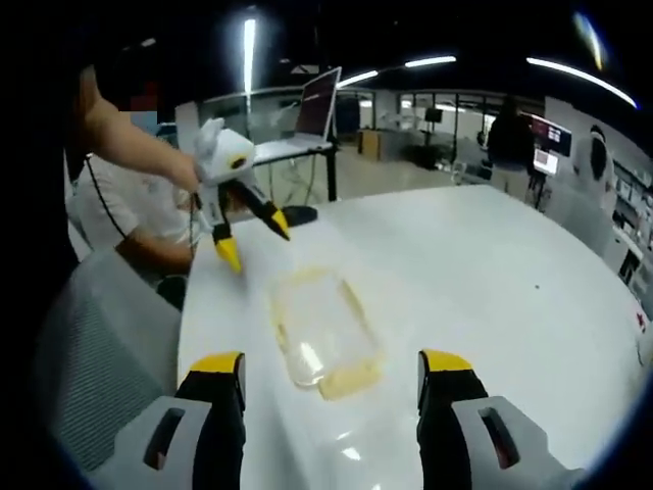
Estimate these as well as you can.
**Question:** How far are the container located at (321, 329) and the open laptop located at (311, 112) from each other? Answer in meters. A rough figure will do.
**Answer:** Measured in 3D, the distance from the container located at (321, 329) to the open laptop located at (311, 112) is 0.67 meters.

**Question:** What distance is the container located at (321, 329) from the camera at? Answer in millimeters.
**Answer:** Seen from the camera, the container located at (321, 329) lies at a depth of 255 millimeters.

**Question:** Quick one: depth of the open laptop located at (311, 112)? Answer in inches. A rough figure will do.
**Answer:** The camera sees the open laptop located at (311, 112) at a depth of 24 inches.

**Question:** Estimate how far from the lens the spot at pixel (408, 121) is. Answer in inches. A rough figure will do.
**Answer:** The spot at pixel (408, 121) lies at roughly 165 inches from the camera.

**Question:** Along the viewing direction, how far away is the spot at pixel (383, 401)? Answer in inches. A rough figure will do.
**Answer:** The estimated depth of the spot at pixel (383, 401) from the camera is 7 inches.

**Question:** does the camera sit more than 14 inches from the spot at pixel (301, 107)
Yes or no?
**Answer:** Yes

